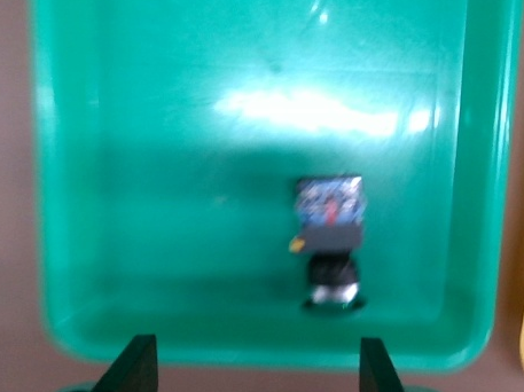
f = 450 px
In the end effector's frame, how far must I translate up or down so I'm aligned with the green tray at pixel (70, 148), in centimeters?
The gripper's vertical error to the green tray at pixel (70, 148), expressed in its own frame, is 7.6 centimeters up.

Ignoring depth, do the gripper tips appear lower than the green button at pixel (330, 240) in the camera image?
Yes.

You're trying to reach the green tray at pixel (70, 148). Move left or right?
Measured against the claw, the green tray at pixel (70, 148) lies left.

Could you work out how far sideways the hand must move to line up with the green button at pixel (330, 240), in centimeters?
To line the gripper up with the green button at pixel (330, 240), it needs to move 3.3 centimeters to the right.

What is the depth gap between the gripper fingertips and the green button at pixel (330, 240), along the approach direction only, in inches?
Only counting the approach direction, the green button at pixel (330, 240) is forward of the fingertip plane by 2.9 inches.

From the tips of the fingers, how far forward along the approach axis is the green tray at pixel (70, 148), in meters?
The forward distance from the fingertips along the approach axis to the green tray at pixel (70, 148) is 0.091 meters.

